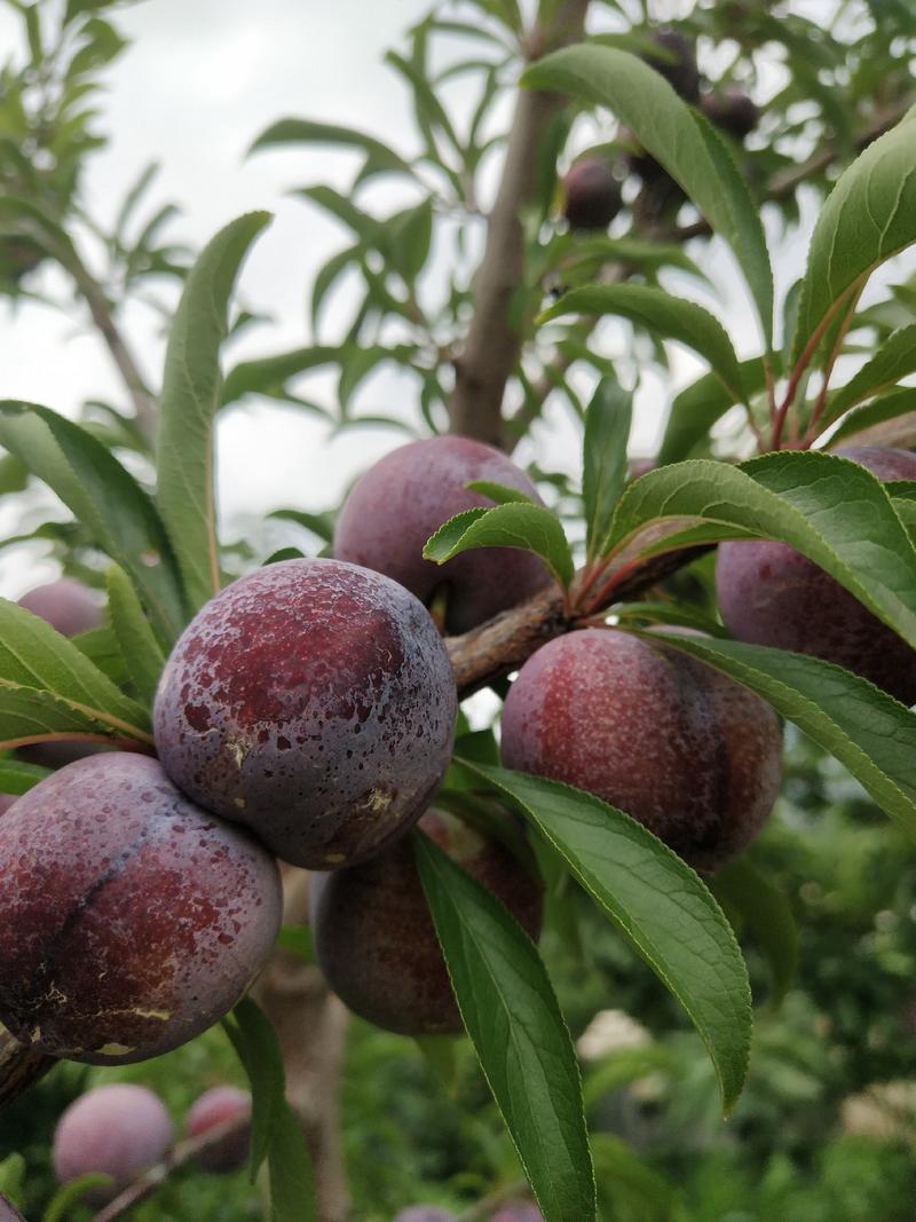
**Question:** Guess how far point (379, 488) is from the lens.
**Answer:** 279 mm, roughly.

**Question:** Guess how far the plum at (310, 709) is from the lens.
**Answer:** 216 mm, roughly.

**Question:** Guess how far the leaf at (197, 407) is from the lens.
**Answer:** 271 mm, roughly.

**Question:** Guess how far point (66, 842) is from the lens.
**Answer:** 210 mm, roughly.

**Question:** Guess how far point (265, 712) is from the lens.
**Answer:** 216 mm, roughly.

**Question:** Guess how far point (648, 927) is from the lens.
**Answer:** 215 mm, roughly.

